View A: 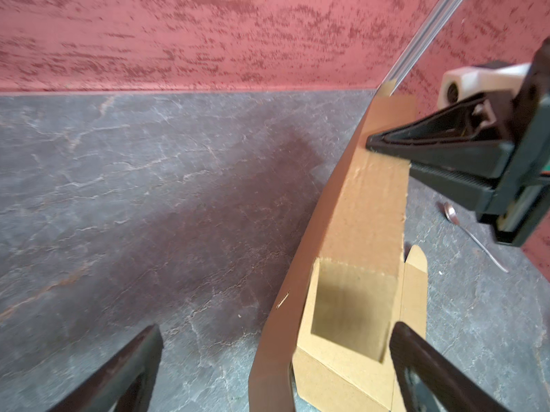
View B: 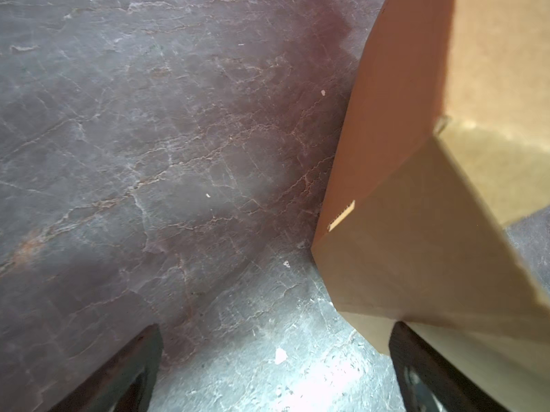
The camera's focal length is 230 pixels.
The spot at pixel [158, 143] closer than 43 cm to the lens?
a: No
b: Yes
b
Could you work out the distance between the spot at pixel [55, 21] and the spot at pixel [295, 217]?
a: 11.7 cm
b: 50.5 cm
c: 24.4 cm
c
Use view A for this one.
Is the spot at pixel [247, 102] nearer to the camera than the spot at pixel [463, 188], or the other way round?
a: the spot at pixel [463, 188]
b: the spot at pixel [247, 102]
a
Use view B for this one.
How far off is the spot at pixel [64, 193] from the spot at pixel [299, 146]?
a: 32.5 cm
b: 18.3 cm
b
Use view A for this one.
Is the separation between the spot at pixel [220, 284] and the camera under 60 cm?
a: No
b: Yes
b
